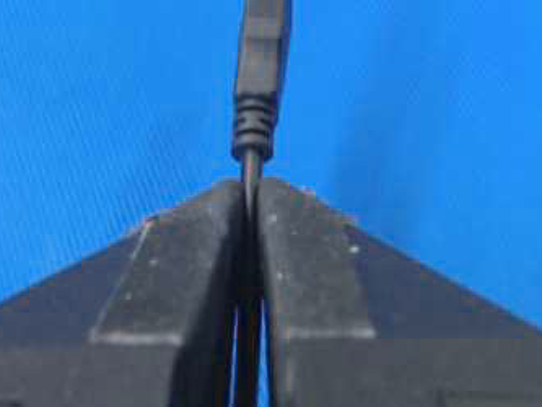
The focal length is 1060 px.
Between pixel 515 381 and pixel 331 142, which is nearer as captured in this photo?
pixel 515 381

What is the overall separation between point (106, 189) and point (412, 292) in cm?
12.6

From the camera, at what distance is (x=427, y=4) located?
0.241 m

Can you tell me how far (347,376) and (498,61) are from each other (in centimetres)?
16.9

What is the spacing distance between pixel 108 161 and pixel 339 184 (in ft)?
0.157

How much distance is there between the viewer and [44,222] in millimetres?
210

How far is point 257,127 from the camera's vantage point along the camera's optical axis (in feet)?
0.529

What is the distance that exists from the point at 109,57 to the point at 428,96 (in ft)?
0.229

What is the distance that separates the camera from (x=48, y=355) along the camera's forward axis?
0.079 m

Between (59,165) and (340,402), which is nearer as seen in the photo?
(340,402)

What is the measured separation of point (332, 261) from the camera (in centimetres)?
10.8

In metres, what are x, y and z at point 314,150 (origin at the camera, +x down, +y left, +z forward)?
(-0.011, -0.009, 0.221)

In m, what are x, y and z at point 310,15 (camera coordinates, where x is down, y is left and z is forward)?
(-0.042, -0.009, 0.238)

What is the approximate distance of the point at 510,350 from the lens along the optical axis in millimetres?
80

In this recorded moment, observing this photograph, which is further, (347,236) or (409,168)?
(409,168)

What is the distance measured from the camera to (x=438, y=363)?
0.078 meters

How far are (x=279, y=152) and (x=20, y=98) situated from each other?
56mm

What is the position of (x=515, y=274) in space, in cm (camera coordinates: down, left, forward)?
(1.4, -4.8, 20.9)

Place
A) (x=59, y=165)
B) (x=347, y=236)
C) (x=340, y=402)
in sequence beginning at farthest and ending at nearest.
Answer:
(x=59, y=165) > (x=347, y=236) > (x=340, y=402)

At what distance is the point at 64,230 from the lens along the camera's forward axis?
21.0 cm

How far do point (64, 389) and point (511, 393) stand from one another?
32 millimetres

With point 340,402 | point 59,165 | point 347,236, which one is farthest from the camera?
point 59,165

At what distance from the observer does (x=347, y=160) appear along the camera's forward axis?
220 millimetres
